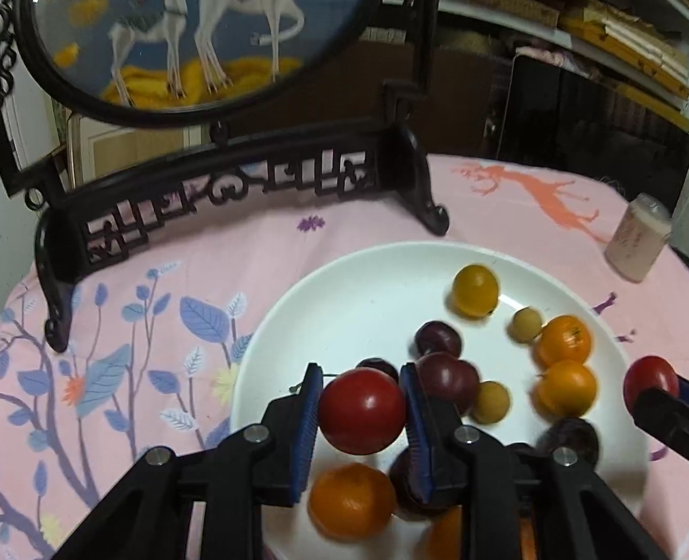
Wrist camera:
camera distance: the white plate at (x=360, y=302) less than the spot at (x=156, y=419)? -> Nope
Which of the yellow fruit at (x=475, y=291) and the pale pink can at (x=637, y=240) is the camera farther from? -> pale pink can
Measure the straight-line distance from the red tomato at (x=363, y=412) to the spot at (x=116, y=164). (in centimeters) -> 121.8
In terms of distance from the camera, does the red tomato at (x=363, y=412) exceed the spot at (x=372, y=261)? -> Nope
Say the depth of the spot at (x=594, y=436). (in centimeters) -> 13.3
